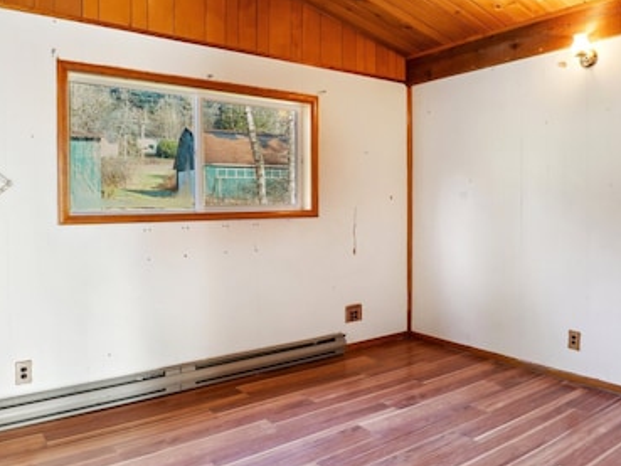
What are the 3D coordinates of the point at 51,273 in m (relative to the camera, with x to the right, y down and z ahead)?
(-1.45, 0.21, 3.20)

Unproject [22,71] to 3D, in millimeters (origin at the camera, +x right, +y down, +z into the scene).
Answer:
(-1572, -905, 3029)

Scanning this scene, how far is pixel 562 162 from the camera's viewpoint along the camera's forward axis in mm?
3407

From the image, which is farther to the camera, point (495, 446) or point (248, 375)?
point (248, 375)

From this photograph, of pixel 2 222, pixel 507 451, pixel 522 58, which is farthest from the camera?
pixel 522 58

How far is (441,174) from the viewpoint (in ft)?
14.2

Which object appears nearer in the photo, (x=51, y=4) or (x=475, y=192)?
(x=51, y=4)

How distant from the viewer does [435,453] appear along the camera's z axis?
2.61 m

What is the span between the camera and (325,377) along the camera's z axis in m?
3.78

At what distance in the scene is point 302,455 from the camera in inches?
105

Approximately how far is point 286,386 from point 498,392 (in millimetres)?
1387

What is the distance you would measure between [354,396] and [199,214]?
61.5 inches

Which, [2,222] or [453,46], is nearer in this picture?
[2,222]

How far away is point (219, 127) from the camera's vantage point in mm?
3685

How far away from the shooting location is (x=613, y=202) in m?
3.14

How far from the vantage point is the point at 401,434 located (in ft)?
9.28

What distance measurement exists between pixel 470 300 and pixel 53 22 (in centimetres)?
343

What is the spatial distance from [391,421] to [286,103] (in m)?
2.33

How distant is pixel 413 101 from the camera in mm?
4535

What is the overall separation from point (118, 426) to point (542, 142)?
320 cm

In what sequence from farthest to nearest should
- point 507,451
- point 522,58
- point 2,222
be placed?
point 522,58 > point 2,222 > point 507,451

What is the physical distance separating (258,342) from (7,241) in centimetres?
171

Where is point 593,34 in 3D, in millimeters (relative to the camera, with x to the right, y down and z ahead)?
(1848, -1295, 3135)
